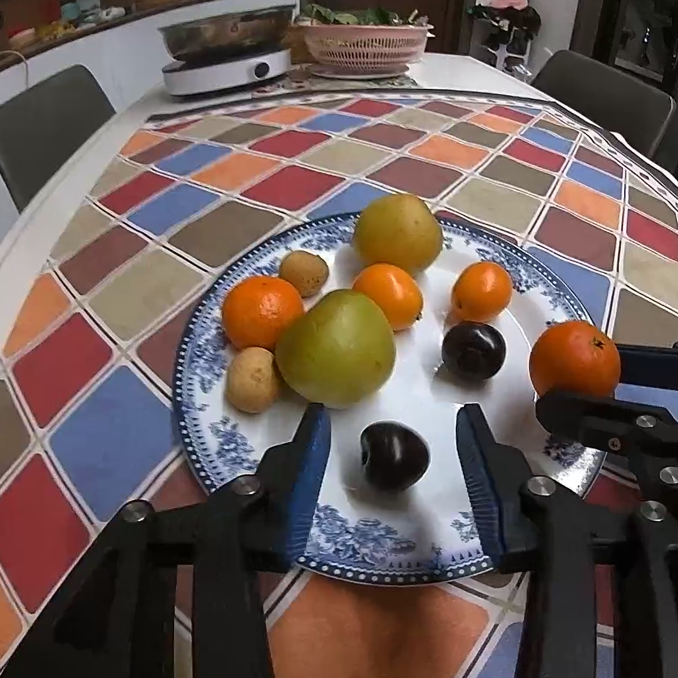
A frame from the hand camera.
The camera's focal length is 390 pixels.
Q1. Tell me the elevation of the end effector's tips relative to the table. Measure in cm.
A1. Approximately 3.5 cm.

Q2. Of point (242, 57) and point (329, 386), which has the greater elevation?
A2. Point (242, 57).

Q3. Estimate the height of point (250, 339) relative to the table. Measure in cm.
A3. Approximately 2.6 cm.

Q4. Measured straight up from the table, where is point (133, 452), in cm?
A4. Approximately 0.0 cm.

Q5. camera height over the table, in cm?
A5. Approximately 15.5 cm.

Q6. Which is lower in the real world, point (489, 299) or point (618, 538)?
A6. Point (489, 299).

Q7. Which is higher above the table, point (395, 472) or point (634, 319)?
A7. Point (395, 472).

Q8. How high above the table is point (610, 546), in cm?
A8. Approximately 7.8 cm.

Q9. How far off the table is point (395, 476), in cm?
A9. Approximately 2.0 cm.

